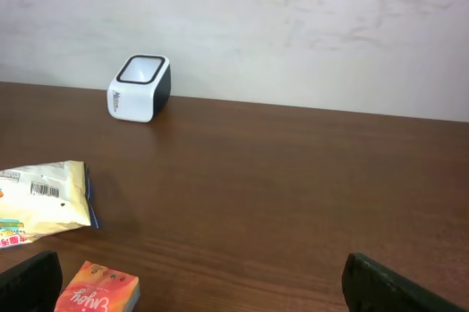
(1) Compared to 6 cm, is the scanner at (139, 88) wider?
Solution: Yep.
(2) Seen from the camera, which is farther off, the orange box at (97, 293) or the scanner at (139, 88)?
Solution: The scanner, it's more distant.
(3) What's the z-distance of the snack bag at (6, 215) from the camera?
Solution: 26.2 cm or so.
